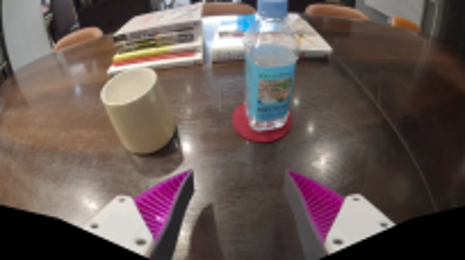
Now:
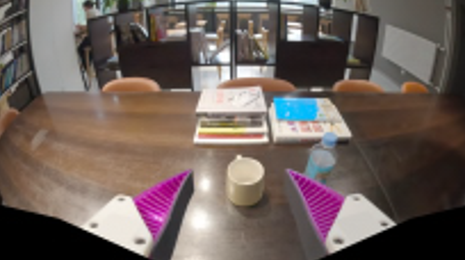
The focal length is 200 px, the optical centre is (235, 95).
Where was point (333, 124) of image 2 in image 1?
[303, 36]
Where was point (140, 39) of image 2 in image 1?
out of view
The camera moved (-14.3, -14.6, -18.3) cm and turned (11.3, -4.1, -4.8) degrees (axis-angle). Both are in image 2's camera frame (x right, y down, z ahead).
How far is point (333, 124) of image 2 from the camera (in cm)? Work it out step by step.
Match in image 1: (303, 36)
Lens distortion: too large to triangulate
Depth by eye ≈ 67.0 cm
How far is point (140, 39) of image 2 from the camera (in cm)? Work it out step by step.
Match in image 1: out of view, so can't triangulate
Depth by eye ≈ 170.2 cm
